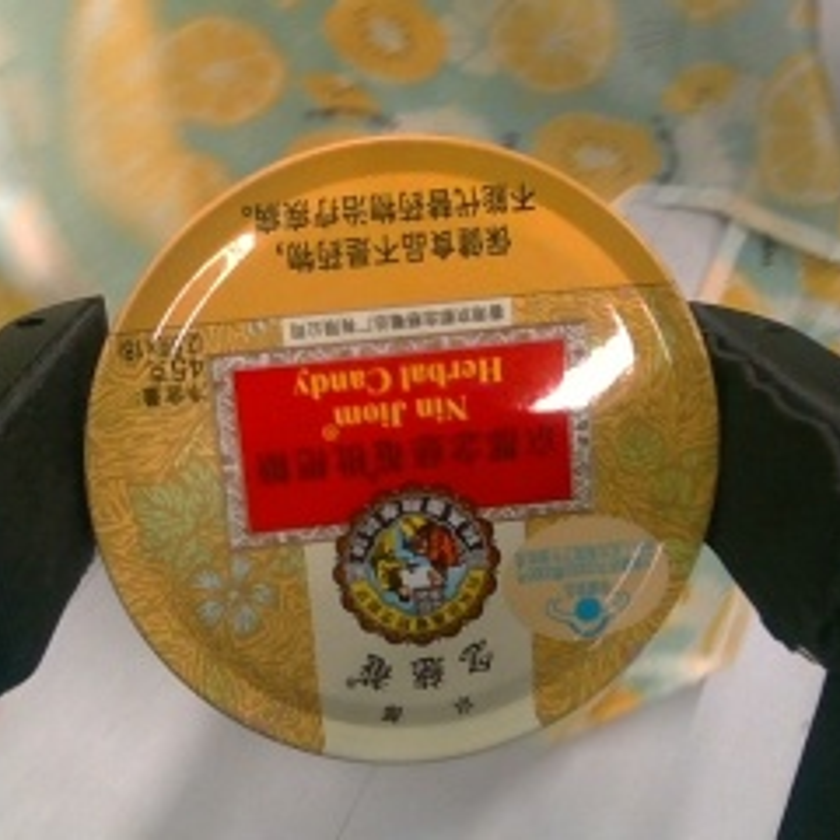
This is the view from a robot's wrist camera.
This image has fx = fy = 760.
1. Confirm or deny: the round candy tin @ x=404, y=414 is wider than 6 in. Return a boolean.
False
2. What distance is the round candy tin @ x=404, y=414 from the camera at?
Roughly 7.7 cm
